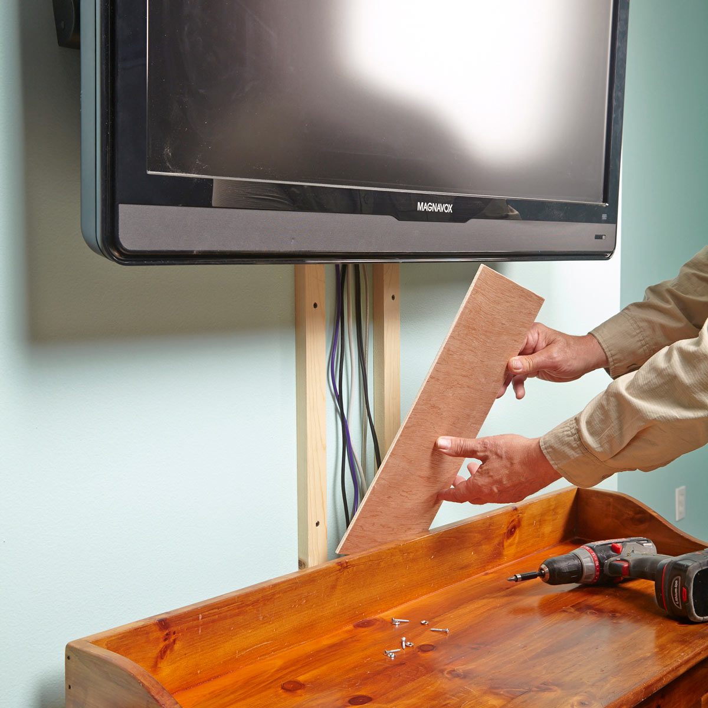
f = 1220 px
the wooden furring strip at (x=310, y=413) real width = 0.04 meters
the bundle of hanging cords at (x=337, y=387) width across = 0.05 meters
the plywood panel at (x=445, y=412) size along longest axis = 0.44 meters
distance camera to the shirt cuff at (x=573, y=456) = 1.69 meters
